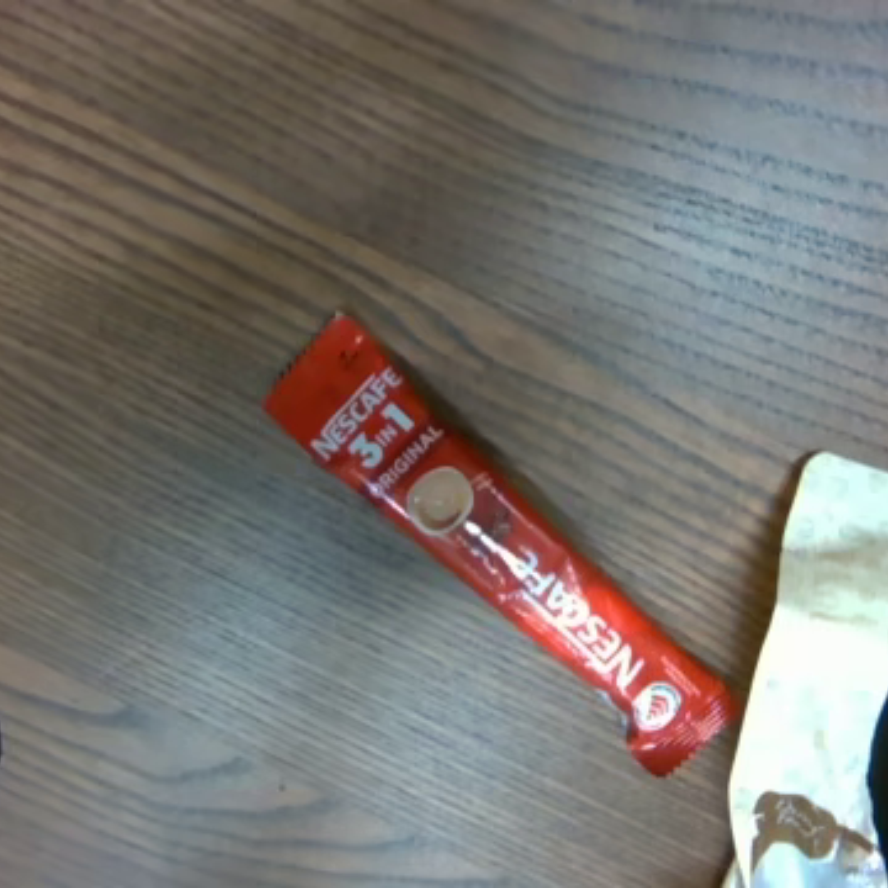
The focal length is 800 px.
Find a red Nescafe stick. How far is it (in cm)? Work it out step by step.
Position in the image: (346, 405)
Endpoints: (301, 355), (696, 748)
Apparent size = √((696 - 301)² + (748 - 355)²) = 557 px
Real size ≈ 15.5 cm
Depth = focal length × real size / apparent size = 800 × 15.5 / 557 = 22.3 cm
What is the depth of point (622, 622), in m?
0.218
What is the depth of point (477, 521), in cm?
21.1
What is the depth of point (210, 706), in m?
0.249
